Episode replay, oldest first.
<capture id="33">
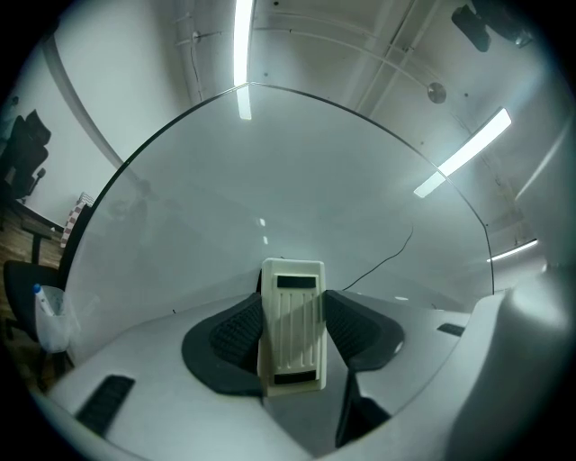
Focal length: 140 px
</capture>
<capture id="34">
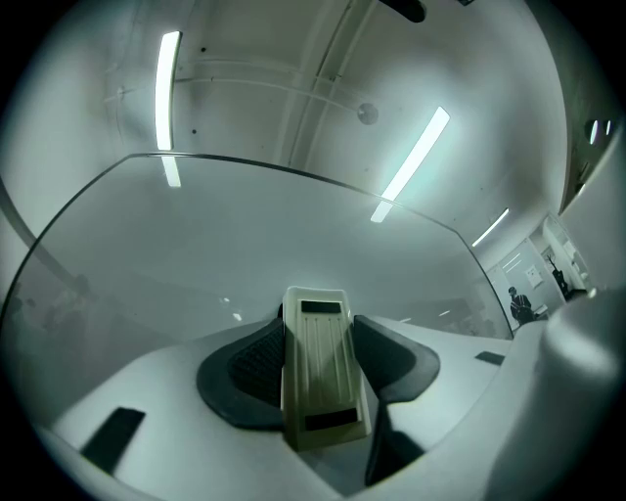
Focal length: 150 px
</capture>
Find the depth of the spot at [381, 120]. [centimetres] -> 159.5 cm
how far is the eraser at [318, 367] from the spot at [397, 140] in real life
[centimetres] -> 274.2 cm
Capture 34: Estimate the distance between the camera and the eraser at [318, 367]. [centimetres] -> 9.7 cm
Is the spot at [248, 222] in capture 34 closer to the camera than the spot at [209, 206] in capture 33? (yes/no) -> no
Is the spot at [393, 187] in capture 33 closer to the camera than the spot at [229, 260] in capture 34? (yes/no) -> no
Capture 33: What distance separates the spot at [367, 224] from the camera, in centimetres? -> 16.9 cm
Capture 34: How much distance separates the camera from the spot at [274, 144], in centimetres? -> 176.9 cm
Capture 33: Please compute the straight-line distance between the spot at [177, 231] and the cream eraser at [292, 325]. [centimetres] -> 15.3 cm
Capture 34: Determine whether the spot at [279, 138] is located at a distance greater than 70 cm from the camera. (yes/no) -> yes
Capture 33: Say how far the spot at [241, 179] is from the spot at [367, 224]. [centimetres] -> 17.9 cm
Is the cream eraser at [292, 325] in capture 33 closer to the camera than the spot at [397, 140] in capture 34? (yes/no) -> yes
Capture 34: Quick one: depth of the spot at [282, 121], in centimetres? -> 153.0 cm
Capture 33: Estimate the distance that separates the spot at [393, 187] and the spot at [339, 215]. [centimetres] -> 15.1 cm
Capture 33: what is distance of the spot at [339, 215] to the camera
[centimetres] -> 16.7 cm
